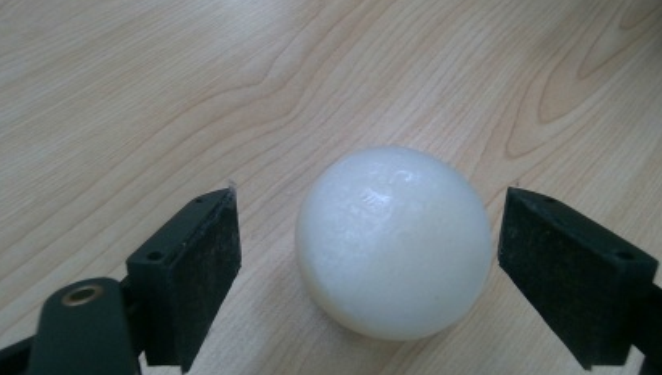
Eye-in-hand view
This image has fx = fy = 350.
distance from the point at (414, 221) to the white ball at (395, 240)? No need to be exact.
0.01 m

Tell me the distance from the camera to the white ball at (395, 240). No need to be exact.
0.11 m

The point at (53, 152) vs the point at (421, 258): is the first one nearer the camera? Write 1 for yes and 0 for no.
0

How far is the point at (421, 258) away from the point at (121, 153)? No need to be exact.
0.14 m

